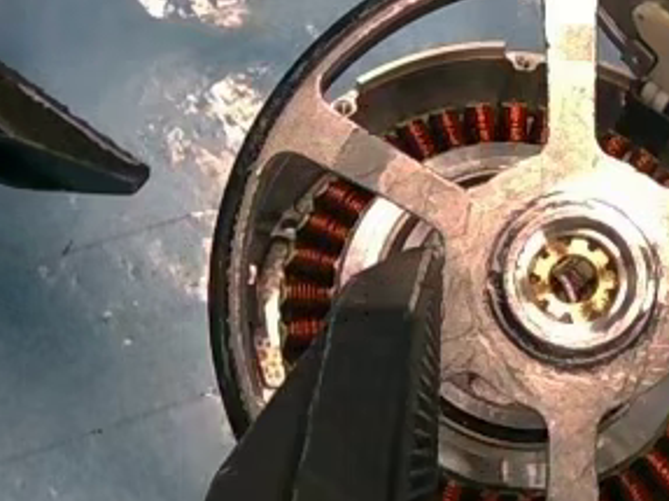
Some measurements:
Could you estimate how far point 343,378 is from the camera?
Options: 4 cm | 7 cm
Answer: 7 cm
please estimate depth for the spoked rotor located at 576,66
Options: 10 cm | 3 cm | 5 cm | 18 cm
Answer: 10 cm
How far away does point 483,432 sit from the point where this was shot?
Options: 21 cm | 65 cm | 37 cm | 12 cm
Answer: 12 cm
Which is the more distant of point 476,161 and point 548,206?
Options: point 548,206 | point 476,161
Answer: point 476,161
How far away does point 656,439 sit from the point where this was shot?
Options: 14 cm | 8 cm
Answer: 14 cm
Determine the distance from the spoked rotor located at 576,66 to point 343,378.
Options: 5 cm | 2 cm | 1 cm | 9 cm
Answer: 5 cm
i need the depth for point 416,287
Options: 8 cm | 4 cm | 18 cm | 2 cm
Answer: 8 cm
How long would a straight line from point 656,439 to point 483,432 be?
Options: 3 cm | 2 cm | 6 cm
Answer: 3 cm
